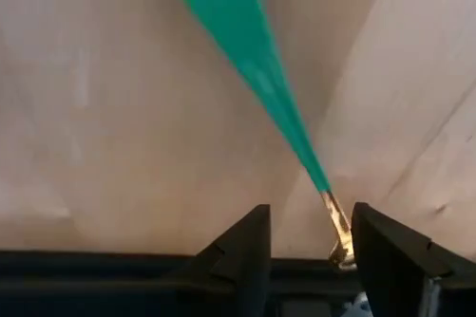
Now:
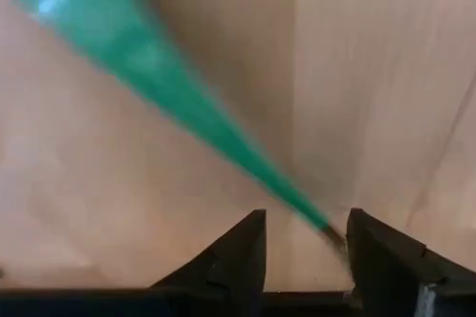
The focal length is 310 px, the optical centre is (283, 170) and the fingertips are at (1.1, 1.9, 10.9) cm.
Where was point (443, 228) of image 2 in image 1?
[408, 206]
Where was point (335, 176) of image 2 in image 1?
[346, 151]
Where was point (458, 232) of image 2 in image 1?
[418, 210]
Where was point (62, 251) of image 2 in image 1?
[42, 198]
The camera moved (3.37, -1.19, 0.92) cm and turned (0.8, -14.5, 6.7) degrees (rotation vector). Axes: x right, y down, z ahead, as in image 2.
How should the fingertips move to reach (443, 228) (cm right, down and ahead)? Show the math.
In image 1: (408, 206)
Lens distortion: small
With the camera's turn undone = (408, 206) rotated by (-0.8, 14.5, -6.7) degrees = (517, 194)
Parallax in x = 517 - 443 = 74 px
Pixels from centre = 517 - 283 = 234 px
Depth = (focal length * move right - pixels from centre * move ahead) / parallax = (310 * 3.37 - 234 * 0.92) / 74 = (1044.7 - 215.28) / 74 = 829.42 / 74 = 11.2 cm
Right of the camera = (x - centre x) * depth / focal length = (443 - 283) * 11.2 / 310 = 5.8 cm
Down from the camera = (y - centre y) * depth / focal length = (228 - 170) * 11.2 / 310 = 2.1 cm
Offset = (right, down, depth) - fingertips = (5.8, 2.1, 11.2) - (1.1, 1.9, 10.9) = (4.7, 0.2, 0.3) cm
Between the fingers? maybe
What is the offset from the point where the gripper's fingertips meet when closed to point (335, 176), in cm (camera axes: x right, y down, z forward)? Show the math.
In image 1: (346, 151)
Lens distortion: small
With the camera's turn undone = (346, 151) rotated by (-0.8, 14.5, -6.7) degrees = (431, 141)
Parallax in x = 431 - 335 = 96 px
Pixels from centre = 431 - 283 = 148 px
Depth = (focal length * move right - pixels from centre * move ahead) / parallax = (310 * 3.37 - 148 * 0.92) / 96 = (1044.7 - 136.16) / 96 = 908.54 / 96 = 9.5 cm
Right of the camera = (x - centre x) * depth / focal length = (335 - 283) * 9.5 / 310 = 1.6 cm
Down from the camera = (y - centre y) * depth / focal length = (176 - 170) * 9.5 / 310 = 0.2 cm
Offset = (right, down, depth) - fingertips = (1.6, 0.2, 9.5) - (1.1, 1.9, 10.9) = (0.5, -1.7, -1.4) cm
Between the fingers? no
